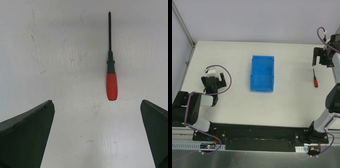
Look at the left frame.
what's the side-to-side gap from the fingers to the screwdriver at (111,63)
1.0 inches right

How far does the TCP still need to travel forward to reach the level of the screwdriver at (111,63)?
Around 5.4 inches

